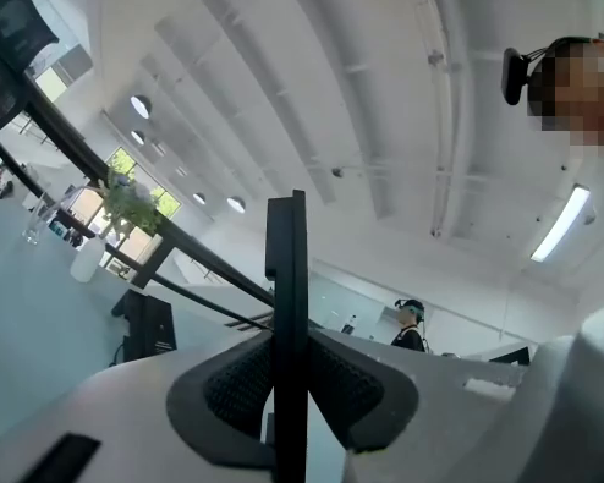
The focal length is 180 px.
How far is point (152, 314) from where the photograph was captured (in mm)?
330

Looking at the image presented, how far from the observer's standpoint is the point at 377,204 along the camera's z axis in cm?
359.9

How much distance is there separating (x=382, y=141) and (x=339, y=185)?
1.477 m

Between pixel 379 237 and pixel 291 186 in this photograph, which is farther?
pixel 291 186

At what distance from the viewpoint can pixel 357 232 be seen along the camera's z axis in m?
4.119

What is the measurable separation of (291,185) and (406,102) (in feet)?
11.537

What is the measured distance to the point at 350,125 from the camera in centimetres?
250.0

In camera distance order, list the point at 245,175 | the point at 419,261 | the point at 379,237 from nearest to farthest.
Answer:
the point at 419,261 < the point at 379,237 < the point at 245,175

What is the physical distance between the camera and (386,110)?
84.77 inches

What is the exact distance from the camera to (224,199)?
22.093 feet

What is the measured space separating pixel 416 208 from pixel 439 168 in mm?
1075

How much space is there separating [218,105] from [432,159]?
4466 mm

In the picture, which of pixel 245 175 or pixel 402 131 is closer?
pixel 402 131

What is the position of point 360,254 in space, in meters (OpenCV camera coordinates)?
(1.215, 0.285, 3.784)

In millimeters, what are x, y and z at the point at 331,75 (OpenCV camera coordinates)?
(437, -2248, 1965)

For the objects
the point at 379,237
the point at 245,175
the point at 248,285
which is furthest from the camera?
the point at 245,175

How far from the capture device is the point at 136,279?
0.591 metres

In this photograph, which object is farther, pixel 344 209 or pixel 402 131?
pixel 344 209

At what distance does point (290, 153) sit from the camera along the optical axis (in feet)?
13.140

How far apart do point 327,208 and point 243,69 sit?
3.733 metres

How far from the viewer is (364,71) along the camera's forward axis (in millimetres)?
1839

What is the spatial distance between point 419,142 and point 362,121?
36.03 inches

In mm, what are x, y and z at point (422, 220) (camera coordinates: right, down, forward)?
(2344, -388, 3251)
